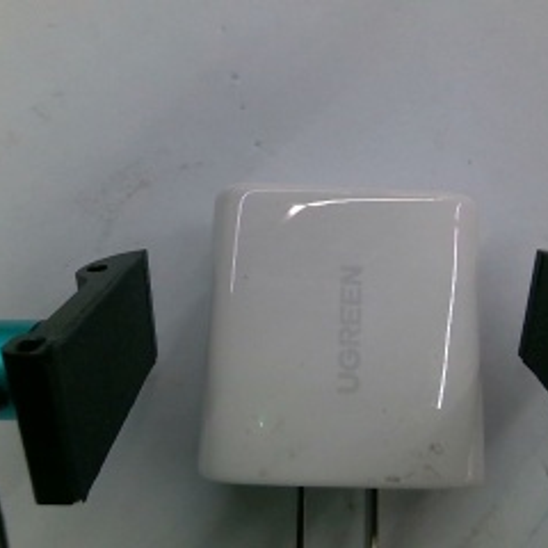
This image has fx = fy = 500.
What width must the gripper clear to close on the white charger near (343, 405)?
[A] 62 millimeters
[B] 42 millimeters
[C] 136 millimeters
[D] 92 millimeters
B
distance camera the white charger near (343, 405)
[A] 39 millimeters
[B] 76 millimeters
B
